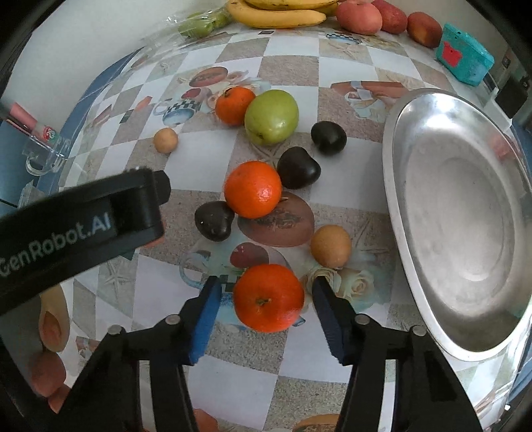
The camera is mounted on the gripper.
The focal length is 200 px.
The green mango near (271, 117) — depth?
About 12.3 cm.
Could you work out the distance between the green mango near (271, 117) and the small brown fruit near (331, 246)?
About 9.2 cm, straight-line.
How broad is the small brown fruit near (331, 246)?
Maybe 2.4 cm.
